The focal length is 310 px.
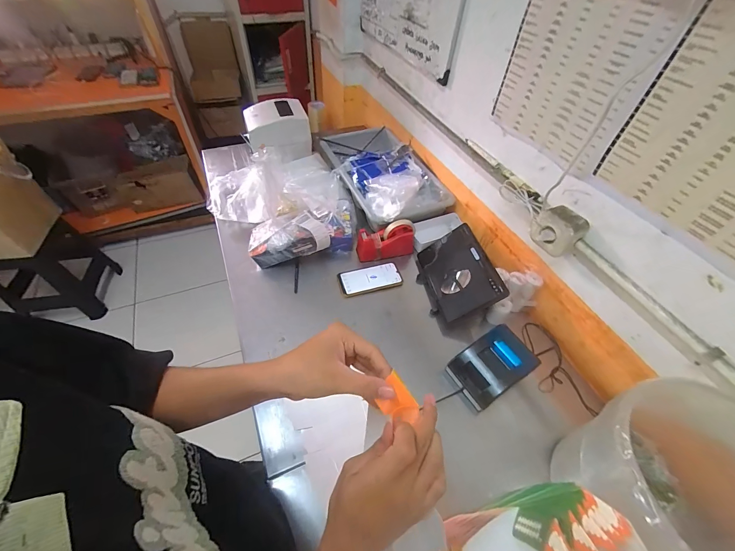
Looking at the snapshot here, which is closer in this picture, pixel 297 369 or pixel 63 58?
pixel 297 369

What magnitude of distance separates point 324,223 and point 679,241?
0.75 m

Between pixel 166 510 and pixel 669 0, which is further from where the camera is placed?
pixel 669 0

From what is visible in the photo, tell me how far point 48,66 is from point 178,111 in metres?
0.69

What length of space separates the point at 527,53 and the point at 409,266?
55.8 cm

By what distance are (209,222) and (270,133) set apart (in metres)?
1.32

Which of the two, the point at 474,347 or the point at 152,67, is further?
the point at 152,67

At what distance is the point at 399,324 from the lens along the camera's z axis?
0.95m

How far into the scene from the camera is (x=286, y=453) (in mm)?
603

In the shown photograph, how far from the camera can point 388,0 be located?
959 mm

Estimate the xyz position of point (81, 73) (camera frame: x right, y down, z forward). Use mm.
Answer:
(-1570, -1106, 1713)

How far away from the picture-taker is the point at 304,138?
1.10 m

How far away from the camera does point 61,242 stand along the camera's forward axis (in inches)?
67.00

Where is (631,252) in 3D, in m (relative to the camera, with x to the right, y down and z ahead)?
(0.470, -0.042, 0.556)

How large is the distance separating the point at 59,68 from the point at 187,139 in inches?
26.44

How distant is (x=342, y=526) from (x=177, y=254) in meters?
2.34

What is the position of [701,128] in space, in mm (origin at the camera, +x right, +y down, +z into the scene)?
(452, -199, 423)

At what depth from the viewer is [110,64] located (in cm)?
173.5

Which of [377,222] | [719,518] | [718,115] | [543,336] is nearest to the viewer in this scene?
[718,115]

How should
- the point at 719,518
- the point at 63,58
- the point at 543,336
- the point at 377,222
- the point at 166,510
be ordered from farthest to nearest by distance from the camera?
the point at 63,58, the point at 377,222, the point at 543,336, the point at 719,518, the point at 166,510

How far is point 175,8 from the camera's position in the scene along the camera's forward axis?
1769 mm

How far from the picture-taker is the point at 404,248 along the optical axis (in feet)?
2.99

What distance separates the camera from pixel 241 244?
3.211 feet
